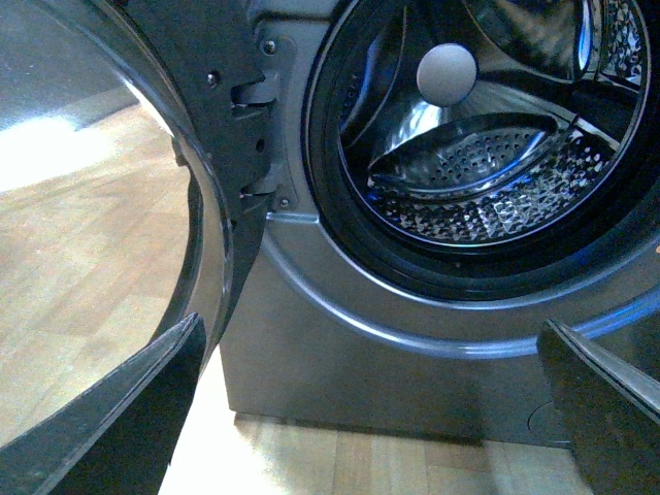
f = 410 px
Quick one: depth of the point at x=118, y=447, in centimeters? -> About 6.6cm.
Guess how far the point at x=571, y=59 is from the lens. Use centimeters. -> About 75.6cm.
What is the distance between the camera and the point at x=318, y=334, in centimeters? -> About 53.1cm.
Is the point at x=485, y=356 or the point at x=326, y=81 the nearer one? -> The point at x=326, y=81.
How far back from the lens is the point at x=589, y=289, in centimeters? -> About 45.4cm.
Based on this photo, what's the distance between the point at x=326, y=81 and the point at x=118, y=447, in centimeters? -> About 34.9cm.
